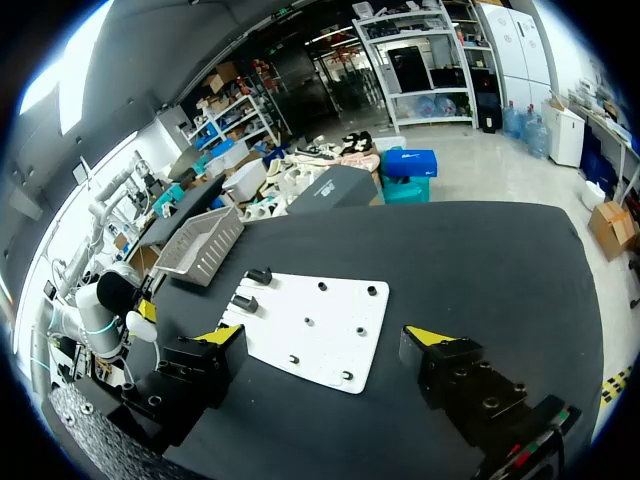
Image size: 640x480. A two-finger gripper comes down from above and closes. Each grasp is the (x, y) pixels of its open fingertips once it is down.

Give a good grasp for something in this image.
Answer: [[231, 309], [268, 305]]

